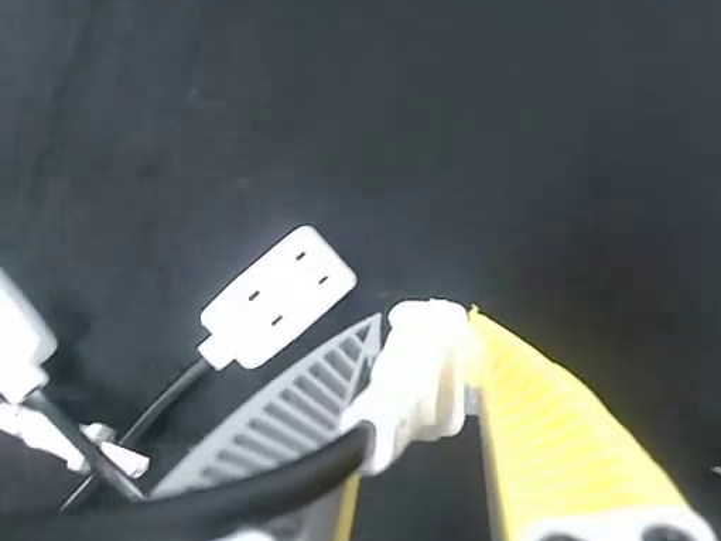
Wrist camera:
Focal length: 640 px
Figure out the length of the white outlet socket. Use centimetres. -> The longest visible dimension of the white outlet socket is 6.1 cm.
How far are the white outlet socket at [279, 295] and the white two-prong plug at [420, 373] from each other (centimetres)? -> Measured in 3D, the distance from the white outlet socket to the white two-prong plug is 14.2 cm.
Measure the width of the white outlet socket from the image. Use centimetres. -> Measured across, the white outlet socket comes to 3.2 cm.
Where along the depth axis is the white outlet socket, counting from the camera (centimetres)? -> In this image, the depth of the white outlet socket is roughly 24.1 cm.
